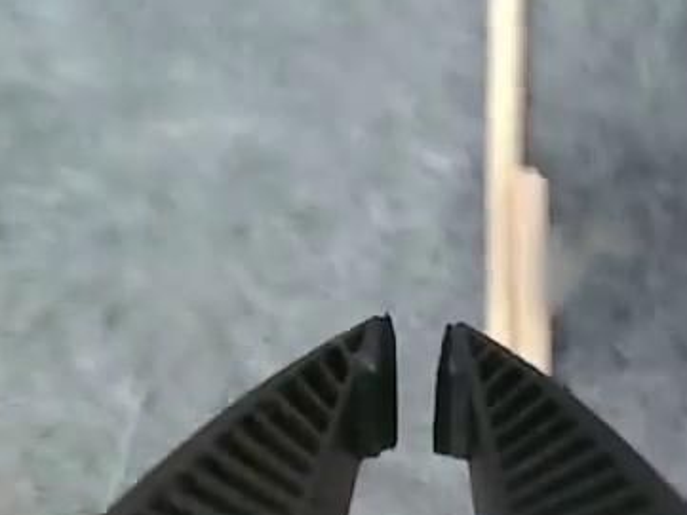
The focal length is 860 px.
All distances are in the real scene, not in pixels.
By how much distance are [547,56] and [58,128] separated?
103 millimetres

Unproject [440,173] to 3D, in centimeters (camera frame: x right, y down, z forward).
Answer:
(1.8, -1.6, 16.3)

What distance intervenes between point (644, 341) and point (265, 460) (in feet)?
0.26

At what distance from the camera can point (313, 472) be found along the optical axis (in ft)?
0.33

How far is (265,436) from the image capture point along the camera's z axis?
106 mm

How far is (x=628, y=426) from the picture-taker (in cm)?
15.0

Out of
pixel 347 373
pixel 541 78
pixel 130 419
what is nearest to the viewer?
pixel 347 373

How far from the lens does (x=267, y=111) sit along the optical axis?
0.17 meters

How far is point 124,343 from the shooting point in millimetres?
182

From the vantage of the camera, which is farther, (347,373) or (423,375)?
(423,375)

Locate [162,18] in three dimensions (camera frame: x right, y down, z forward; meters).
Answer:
(-0.037, -0.050, 0.182)

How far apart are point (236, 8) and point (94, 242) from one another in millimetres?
56

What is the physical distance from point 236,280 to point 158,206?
0.02 meters

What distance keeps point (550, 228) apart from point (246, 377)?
0.216 feet

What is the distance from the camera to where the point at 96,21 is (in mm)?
187

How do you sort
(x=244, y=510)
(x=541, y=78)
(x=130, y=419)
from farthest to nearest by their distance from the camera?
1. (x=130, y=419)
2. (x=541, y=78)
3. (x=244, y=510)

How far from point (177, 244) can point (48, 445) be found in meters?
0.05

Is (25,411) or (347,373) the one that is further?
(25,411)

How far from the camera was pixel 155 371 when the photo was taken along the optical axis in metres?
0.18

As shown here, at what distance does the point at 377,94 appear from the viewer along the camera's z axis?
168 mm

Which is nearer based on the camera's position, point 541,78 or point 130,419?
point 541,78

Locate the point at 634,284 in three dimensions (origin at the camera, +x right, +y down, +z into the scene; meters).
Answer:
(0.053, 0.005, 0.151)

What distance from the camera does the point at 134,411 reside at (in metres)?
0.18
